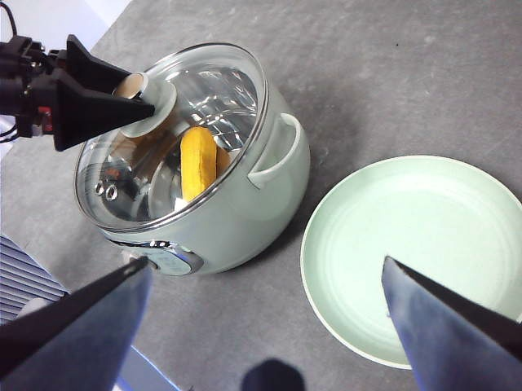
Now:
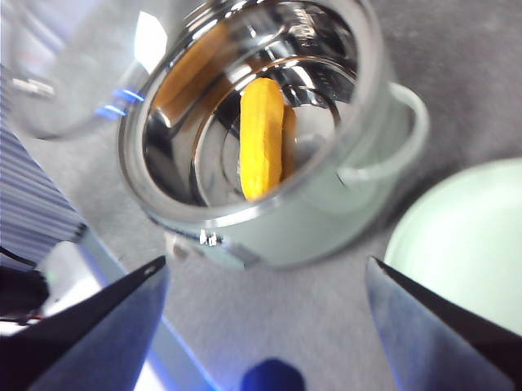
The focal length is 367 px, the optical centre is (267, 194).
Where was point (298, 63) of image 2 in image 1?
[223, 116]
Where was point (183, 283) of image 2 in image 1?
hidden
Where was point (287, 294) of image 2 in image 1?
[234, 297]
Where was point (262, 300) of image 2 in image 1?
[213, 306]
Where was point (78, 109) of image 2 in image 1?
[44, 182]
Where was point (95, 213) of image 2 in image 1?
[62, 267]
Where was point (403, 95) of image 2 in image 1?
[286, 119]
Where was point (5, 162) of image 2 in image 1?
out of view
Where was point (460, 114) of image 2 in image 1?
[348, 138]
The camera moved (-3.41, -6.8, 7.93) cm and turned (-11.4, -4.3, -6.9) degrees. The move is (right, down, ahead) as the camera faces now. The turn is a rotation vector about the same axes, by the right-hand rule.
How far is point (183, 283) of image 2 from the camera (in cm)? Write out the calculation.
Same point in image 1: hidden, so can't triangulate
Depth by eye ≈ 41.3 cm
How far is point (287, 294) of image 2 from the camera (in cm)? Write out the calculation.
Same point in image 1: (234, 297)
Lens distortion: small
Corrected for the turn = (234, 297) rotated by (11.4, 4.3, 6.9) degrees = (255, 218)
Parallax in y = 218 - 294 = -76 px
Pixels from centre = 218 - 194 = 24 px
Depth = (focal length * move down - pixels from centre * move ahead) / parallax = (367 * (-6.8) - 24 * 7.93) / (-76) = (-2495.6 - 190.32) / (-76) = -2685.92 / (-76) = 35.3 cm
